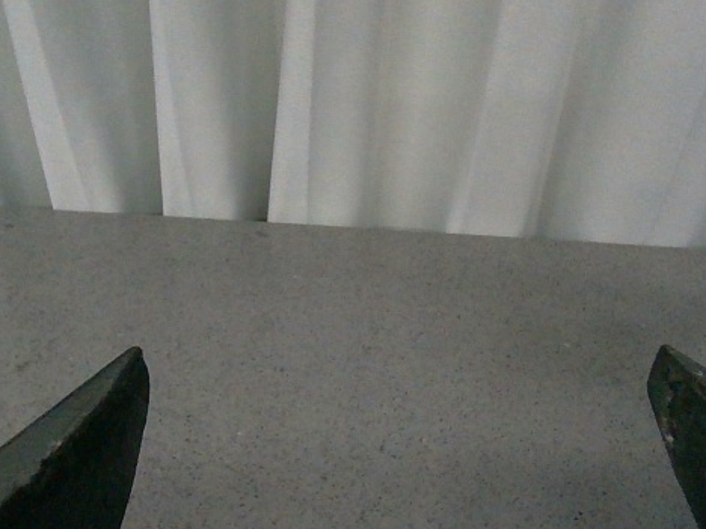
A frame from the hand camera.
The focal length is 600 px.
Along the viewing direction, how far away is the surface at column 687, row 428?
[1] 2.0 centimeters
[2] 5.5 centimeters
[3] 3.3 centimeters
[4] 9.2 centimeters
[4] 9.2 centimeters
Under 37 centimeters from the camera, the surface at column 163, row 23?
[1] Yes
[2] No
[2] No
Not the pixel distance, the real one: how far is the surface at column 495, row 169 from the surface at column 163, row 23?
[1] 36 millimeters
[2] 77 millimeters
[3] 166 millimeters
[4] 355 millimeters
[4] 355 millimeters
